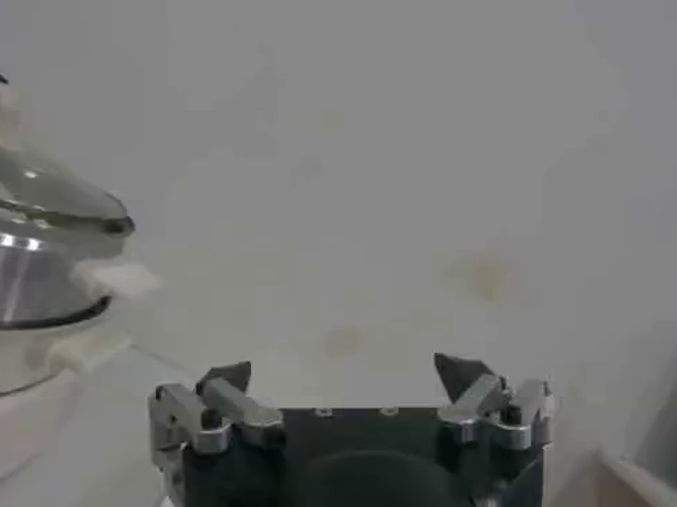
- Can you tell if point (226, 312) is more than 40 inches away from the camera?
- No.
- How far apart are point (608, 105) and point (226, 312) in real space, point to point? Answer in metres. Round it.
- Just about 0.63 metres.
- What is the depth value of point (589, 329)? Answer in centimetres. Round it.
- Close to 69 centimetres.
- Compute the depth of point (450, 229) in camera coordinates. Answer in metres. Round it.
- Somewhere near 0.67 metres.
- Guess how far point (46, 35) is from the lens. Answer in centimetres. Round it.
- 67 centimetres.
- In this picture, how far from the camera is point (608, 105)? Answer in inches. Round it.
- 26 inches from the camera.
